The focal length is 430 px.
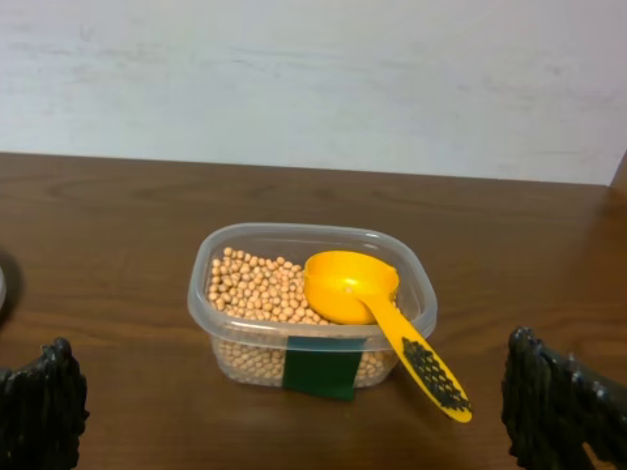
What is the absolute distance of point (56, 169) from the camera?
0.538 meters

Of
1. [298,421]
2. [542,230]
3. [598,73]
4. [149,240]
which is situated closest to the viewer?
[298,421]

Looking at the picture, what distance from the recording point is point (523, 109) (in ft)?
2.084

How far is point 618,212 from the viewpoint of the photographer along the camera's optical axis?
2.068ft

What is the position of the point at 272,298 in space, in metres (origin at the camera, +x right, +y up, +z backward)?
(-0.029, -0.045, -0.298)

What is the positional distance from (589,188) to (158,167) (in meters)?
0.665

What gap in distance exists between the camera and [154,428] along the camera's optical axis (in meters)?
0.253

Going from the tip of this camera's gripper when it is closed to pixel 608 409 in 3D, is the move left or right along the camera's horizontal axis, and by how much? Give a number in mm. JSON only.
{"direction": "right", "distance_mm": 52}

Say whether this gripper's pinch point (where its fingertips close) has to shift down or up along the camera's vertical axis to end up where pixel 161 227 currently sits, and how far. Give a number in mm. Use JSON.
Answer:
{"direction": "up", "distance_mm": 42}

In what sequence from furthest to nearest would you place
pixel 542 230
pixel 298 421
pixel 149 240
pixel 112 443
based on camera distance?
pixel 542 230 → pixel 149 240 → pixel 298 421 → pixel 112 443

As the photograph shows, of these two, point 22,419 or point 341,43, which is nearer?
point 22,419

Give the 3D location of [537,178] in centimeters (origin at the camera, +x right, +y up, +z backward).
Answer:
(35.6, 9.1, -69.9)

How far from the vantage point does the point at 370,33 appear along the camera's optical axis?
0.549 metres

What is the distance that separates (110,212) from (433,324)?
369mm

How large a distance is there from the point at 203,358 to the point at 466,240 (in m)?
0.337

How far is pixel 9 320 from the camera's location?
0.310 meters

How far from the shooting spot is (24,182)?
0.499 meters

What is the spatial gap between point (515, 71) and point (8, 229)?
2.173ft

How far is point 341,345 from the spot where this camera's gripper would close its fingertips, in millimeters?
156

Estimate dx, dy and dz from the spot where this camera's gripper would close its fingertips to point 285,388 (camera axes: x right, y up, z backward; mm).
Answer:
(-13, -71, -196)

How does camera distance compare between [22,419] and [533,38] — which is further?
[533,38]

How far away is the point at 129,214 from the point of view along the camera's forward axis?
459mm

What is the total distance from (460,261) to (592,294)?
128 mm

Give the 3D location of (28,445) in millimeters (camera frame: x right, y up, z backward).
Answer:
(-55, -40, -77)

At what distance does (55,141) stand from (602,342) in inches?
26.19

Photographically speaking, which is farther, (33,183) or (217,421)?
(33,183)

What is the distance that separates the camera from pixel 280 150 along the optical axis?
612 millimetres
